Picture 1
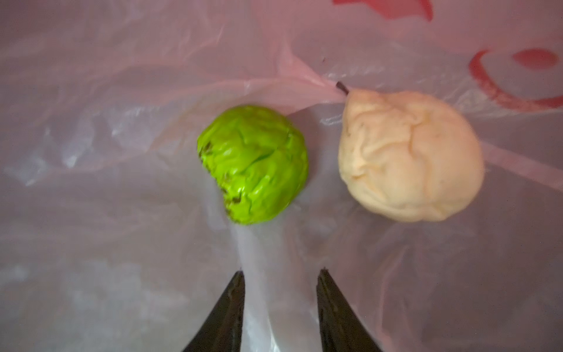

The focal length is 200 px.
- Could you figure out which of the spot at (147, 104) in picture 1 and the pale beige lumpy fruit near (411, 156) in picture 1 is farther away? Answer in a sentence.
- The spot at (147, 104) in picture 1 sits farther back.
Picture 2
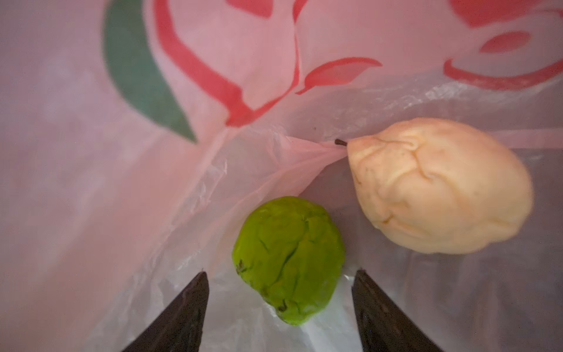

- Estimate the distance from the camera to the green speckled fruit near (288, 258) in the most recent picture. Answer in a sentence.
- It's about 113 millimeters away.
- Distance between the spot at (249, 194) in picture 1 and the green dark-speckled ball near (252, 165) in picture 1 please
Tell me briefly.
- Looks like 16 millimeters.
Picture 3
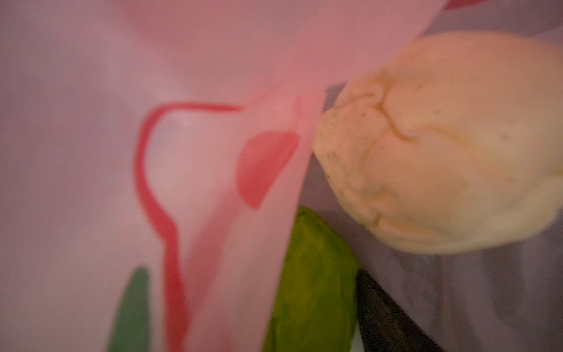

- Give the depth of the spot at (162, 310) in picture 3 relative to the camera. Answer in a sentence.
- I'd estimate 106 millimeters.
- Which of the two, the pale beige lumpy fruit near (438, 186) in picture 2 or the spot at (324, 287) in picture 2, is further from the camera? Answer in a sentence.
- The spot at (324, 287) in picture 2 lies farther out.
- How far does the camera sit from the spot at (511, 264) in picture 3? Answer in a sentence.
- The depth is 75 millimeters.
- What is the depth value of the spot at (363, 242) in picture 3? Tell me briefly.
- Somewhere near 109 millimeters.
